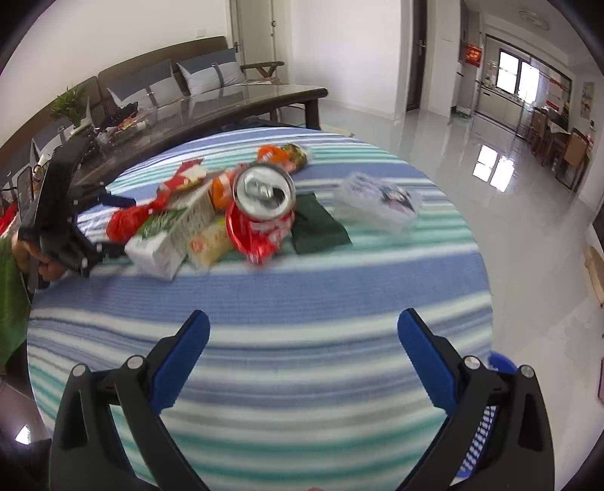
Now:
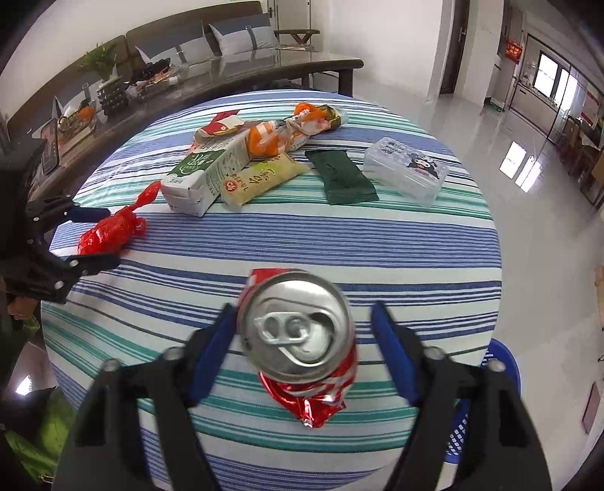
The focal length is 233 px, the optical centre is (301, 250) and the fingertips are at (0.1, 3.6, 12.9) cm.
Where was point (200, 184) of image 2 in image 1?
[165, 248]
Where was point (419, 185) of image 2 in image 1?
[393, 221]
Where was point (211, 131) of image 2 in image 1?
[174, 186]
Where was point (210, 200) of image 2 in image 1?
[177, 262]
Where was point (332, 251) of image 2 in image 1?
[308, 306]
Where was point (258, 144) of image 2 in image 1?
[222, 197]
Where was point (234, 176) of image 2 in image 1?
[199, 234]
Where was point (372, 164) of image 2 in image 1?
[342, 205]
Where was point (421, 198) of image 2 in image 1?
[397, 234]
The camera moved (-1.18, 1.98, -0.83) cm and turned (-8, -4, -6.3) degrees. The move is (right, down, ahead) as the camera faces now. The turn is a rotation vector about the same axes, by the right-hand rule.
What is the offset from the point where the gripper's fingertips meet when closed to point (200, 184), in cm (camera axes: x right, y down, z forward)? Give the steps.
Same point in image 1: (165, 248)
Lens distortion: too large to triangulate
Depth ≈ 19.6 cm
Right of the camera ≈ -9.4 cm
Down from the camera ≈ -6.1 cm
Offset = (right, down, depth) - fingertips = (-9.4, -6.1, 19.6) - (0.1, 3.6, 12.9) = (-9.5, -9.7, 6.7) cm
Between the fingers? no
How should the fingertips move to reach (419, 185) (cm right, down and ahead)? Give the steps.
Same point in image 1: (393, 221)
Lens distortion: too large to triangulate
Depth ≈ 20.6 cm
Right of the camera ≈ 11.8 cm
Down from the camera ≈ -6.6 cm
Offset = (right, down, depth) - fingertips = (11.8, -6.6, 20.6) - (0.1, 3.6, 12.9) = (11.7, -10.2, 7.7) cm
Between the fingers? no
